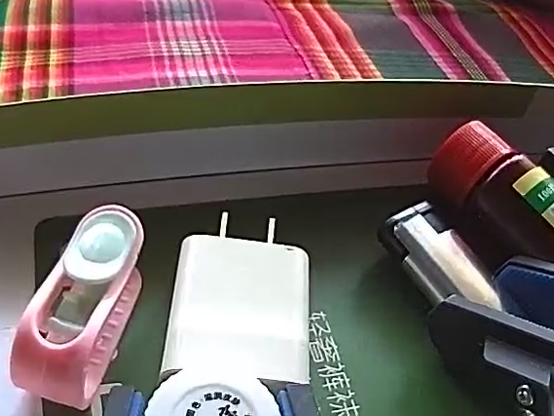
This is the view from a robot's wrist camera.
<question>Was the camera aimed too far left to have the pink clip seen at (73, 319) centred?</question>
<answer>No.</answer>
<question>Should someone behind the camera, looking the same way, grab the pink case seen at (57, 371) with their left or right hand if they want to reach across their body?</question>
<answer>Right.</answer>
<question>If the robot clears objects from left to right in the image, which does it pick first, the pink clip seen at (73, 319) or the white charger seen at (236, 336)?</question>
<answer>The pink clip.</answer>
